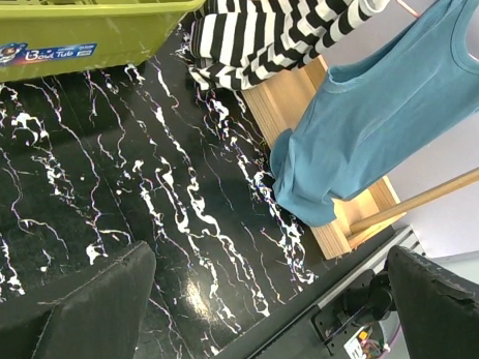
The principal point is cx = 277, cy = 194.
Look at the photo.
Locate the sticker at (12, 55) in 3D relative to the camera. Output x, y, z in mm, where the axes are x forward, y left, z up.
(442, 294, 154)
